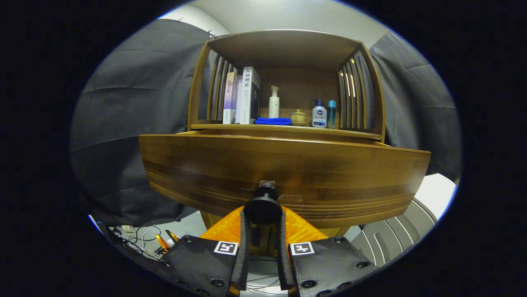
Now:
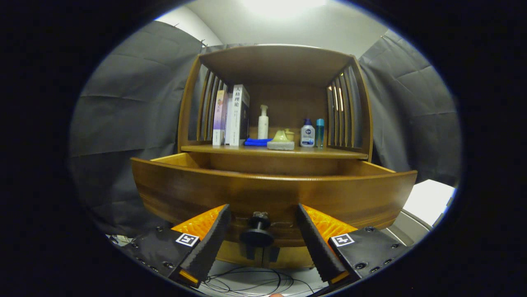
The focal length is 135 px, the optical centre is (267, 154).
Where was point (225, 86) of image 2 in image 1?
[234, 70]
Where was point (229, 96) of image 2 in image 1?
[239, 78]
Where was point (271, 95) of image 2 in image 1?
[281, 79]
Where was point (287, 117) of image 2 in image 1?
[298, 100]
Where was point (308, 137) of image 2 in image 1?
[320, 118]
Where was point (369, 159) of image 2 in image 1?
[381, 141]
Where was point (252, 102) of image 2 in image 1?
[262, 85]
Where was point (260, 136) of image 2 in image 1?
[271, 115]
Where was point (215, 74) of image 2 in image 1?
[224, 59]
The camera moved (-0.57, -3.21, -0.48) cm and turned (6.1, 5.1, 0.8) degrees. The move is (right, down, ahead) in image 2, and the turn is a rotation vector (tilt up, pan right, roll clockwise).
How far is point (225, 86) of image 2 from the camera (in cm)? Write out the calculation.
In image 1: (234, 70)
Lens distortion: too large to triangulate
Depth ≈ 60.5 cm
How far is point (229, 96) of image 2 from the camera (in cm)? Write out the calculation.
In image 1: (239, 78)
Lens distortion: too large to triangulate
Depth ≈ 49.1 cm
